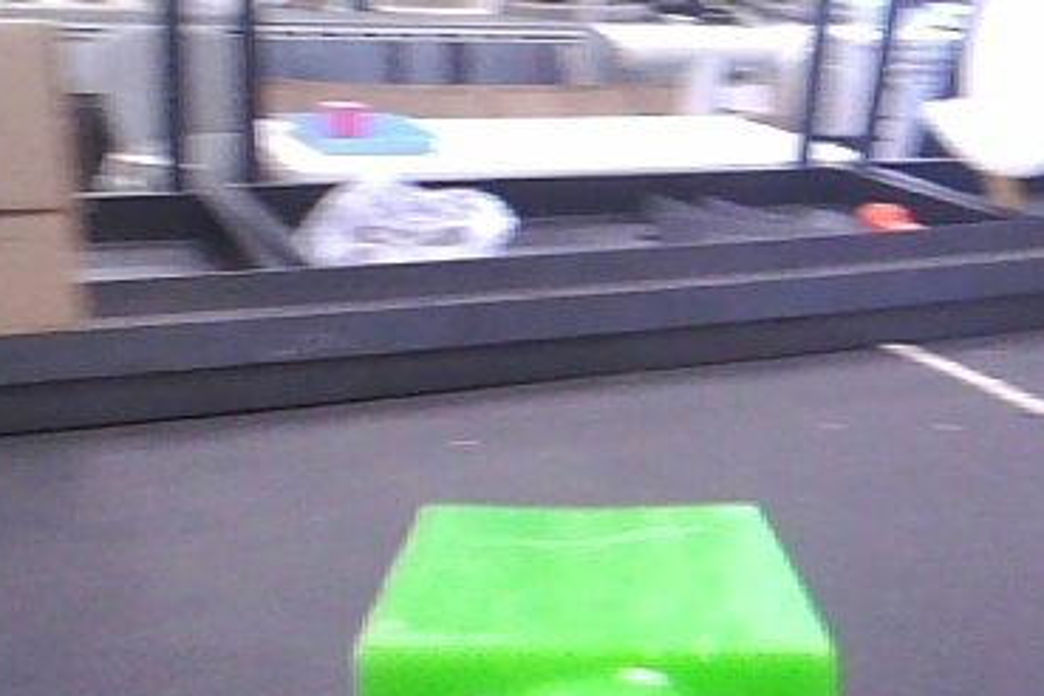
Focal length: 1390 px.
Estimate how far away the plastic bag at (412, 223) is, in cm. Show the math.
Physical span ≈ 27.9 cm
Edges: (304, 223), (516, 223)
Span in pixels = 516 − 304 = 212 px
Depth = focal length × physical span / span in pixels = 1390 × 27.9 / 212 = 182.9 cm
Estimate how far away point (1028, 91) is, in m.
1.921
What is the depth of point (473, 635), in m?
0.104
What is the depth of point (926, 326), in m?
1.309
